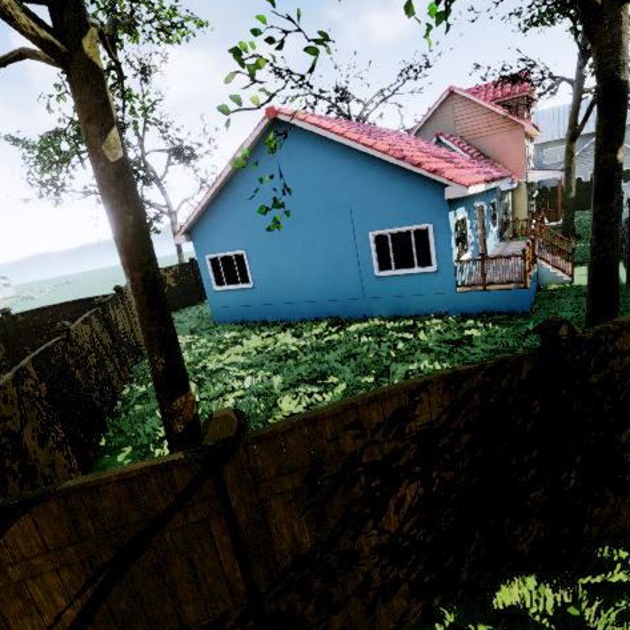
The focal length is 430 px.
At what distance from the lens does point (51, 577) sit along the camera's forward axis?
2932mm

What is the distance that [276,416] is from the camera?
27.2 ft

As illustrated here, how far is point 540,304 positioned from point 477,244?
3995 millimetres

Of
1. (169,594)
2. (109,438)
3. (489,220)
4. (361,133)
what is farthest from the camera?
(489,220)

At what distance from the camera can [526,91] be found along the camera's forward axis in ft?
83.1

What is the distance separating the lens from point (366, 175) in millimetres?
12920

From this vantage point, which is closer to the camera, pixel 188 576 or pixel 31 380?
pixel 188 576

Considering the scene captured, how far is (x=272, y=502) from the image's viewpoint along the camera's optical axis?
3234 mm

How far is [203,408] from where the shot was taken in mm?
9589

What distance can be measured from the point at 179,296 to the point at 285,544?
20.8m

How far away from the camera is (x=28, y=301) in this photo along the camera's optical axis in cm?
4860

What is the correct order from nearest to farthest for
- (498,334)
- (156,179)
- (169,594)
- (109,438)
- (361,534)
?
1. (169,594)
2. (361,534)
3. (109,438)
4. (498,334)
5. (156,179)

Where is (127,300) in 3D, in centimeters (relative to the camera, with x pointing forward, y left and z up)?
(1567, 667, 50)

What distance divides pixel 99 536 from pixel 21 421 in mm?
4110

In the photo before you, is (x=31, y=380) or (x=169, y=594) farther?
(x=31, y=380)

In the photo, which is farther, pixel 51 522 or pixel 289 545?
pixel 289 545

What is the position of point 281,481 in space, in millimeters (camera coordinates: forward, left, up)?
(3200, 248, -1269)

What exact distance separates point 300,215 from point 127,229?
30.5 feet

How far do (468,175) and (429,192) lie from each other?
1.81 m

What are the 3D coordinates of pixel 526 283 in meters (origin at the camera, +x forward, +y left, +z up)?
(11.57, -5.88, 0.88)

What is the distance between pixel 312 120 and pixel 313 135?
0.43 metres

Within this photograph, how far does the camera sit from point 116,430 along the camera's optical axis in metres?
9.49

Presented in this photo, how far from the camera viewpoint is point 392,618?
3.75 m
